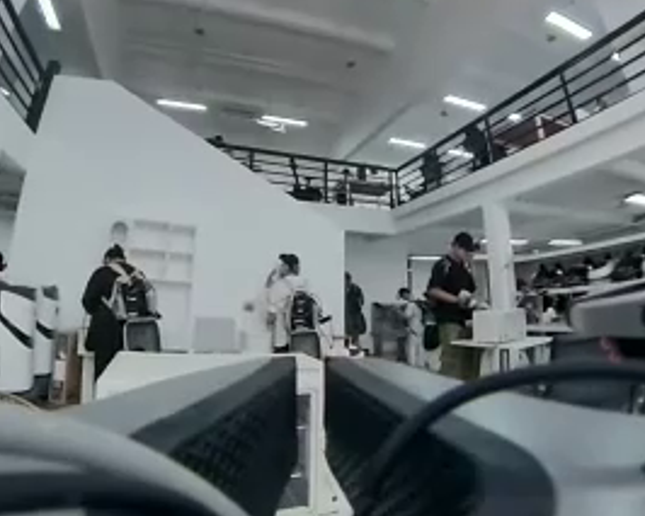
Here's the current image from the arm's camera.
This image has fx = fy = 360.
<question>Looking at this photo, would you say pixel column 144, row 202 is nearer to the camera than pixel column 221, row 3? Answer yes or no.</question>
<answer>yes</answer>
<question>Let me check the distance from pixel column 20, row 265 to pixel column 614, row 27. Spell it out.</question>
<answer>seven hundred nine centimetres</answer>
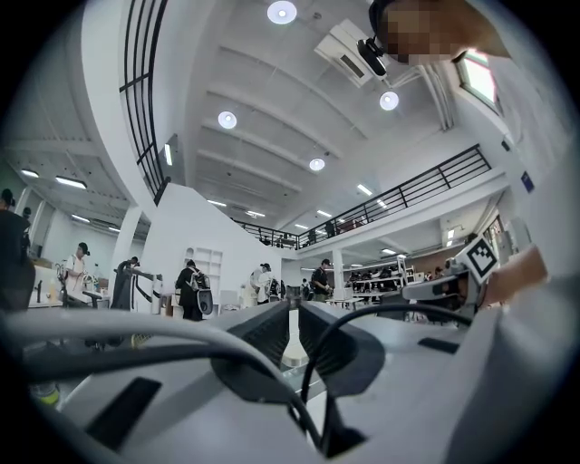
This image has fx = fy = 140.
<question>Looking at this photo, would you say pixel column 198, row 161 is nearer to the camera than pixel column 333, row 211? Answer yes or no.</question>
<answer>yes</answer>
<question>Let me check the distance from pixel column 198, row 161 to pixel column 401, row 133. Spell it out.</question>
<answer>eight hundred thirty-eight centimetres</answer>
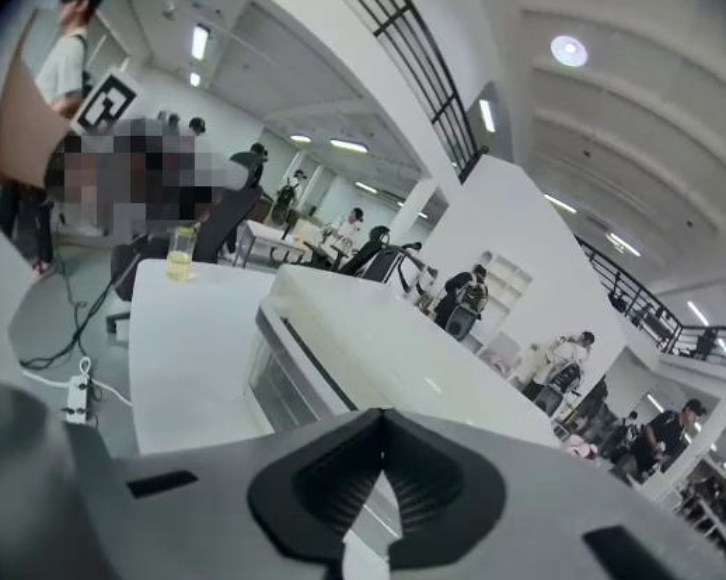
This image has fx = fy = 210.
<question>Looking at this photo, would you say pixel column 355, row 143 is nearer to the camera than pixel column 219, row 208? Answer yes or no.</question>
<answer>no</answer>
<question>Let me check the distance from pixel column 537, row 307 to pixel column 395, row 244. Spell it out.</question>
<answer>two hundred sixty centimetres</answer>
